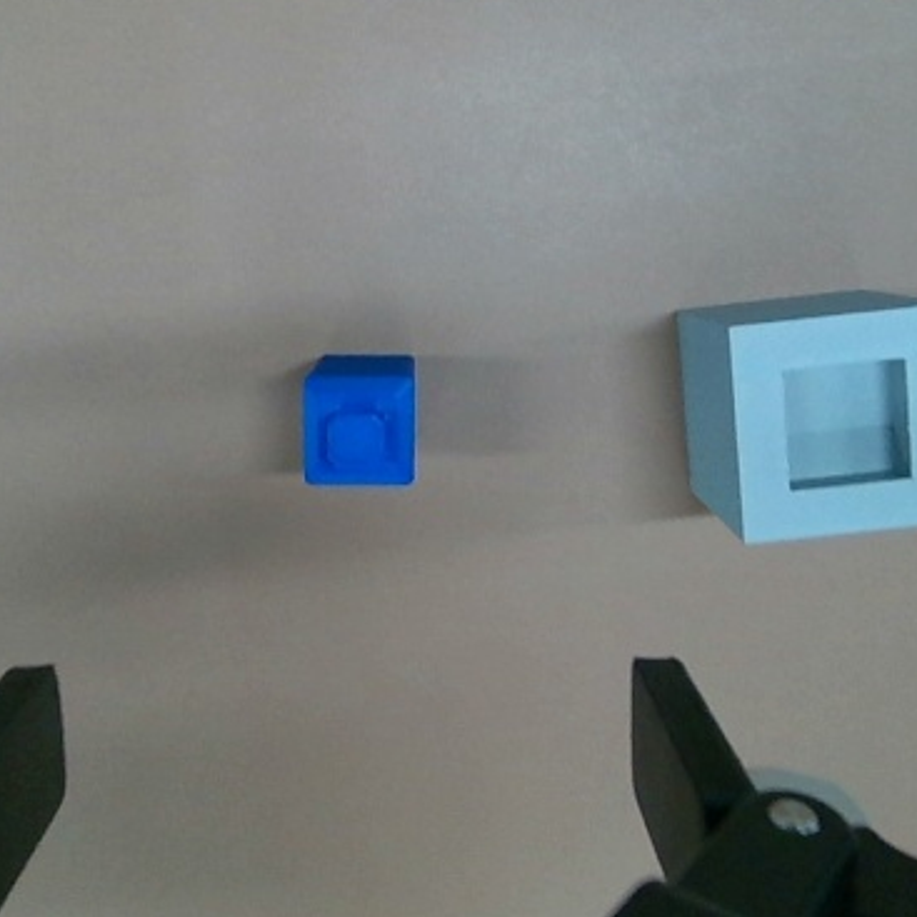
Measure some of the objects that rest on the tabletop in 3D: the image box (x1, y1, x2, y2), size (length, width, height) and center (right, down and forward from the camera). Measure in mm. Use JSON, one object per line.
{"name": "blue cube", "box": [302, 355, 415, 487], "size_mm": [48, 44, 81], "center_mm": [-41, -22, 425]}

